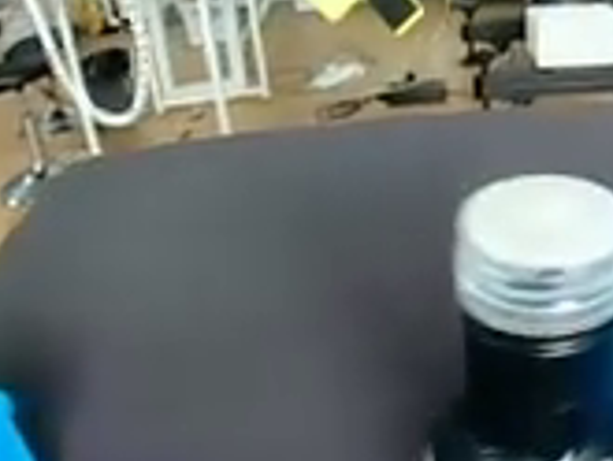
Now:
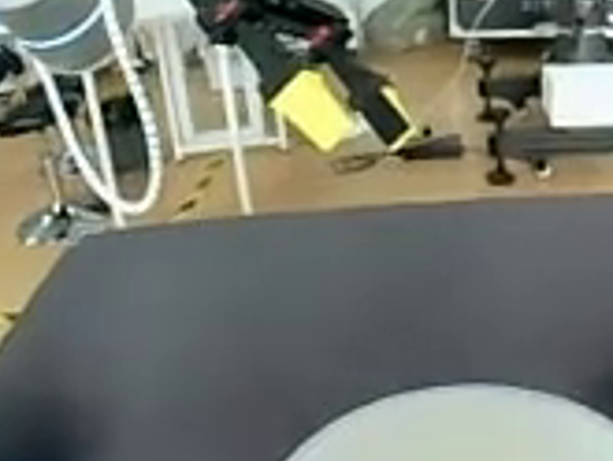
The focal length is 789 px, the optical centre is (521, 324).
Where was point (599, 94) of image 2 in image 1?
[585, 34]
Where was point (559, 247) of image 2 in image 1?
[567, 150]
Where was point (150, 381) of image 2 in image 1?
[138, 295]
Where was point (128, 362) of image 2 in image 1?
[114, 279]
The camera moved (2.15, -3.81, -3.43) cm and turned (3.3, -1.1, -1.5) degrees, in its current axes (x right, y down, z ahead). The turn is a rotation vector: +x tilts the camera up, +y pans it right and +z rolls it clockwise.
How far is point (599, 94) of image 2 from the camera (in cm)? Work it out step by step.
Same point in image 1: (585, 34)
Lens distortion: too large to triangulate
Estimated depth ≈ 251.6 cm
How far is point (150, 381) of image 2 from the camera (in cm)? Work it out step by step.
Same point in image 1: (138, 295)
Lens distortion: too large to triangulate
Estimated depth ≈ 52.1 cm
